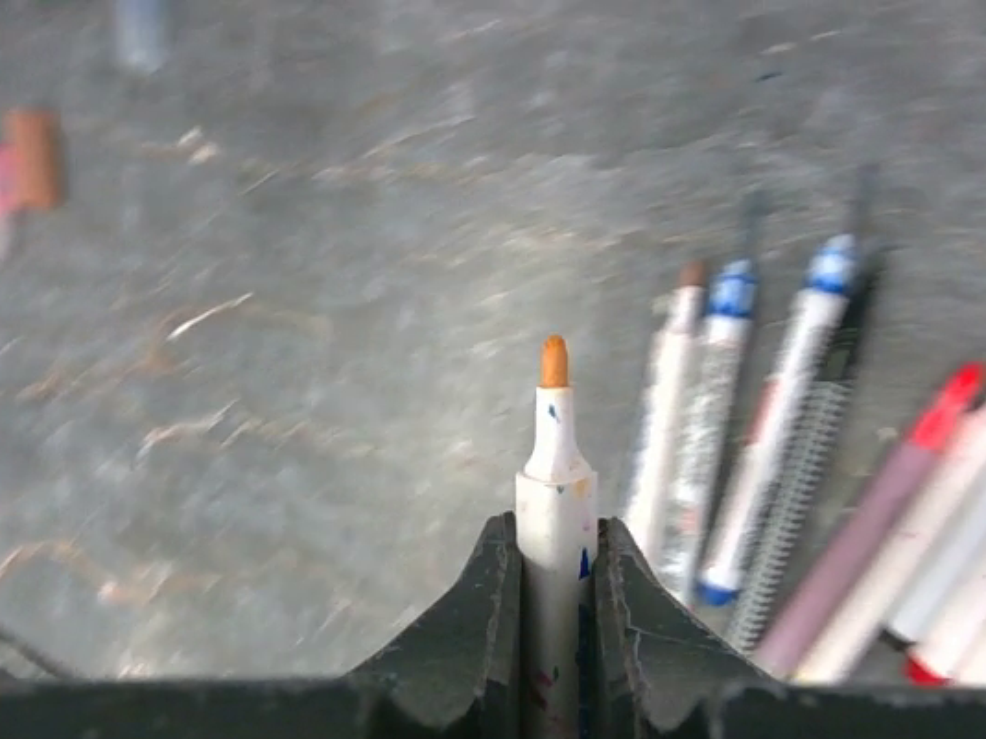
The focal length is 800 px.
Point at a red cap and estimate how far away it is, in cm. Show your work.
Position in the image: (937, 422)
Edges: (923, 446), (975, 363)
Size in pixels = sqrt((975 - 923)^2 + (446 - 363)^2) = 98 px
True size ≈ 2.6 cm
Depth = focal length * true size / size in pixels = 800 * 2.6 / 98 = 21.2 cm
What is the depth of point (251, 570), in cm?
28.2
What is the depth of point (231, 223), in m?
0.265
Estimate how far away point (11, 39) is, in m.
0.277
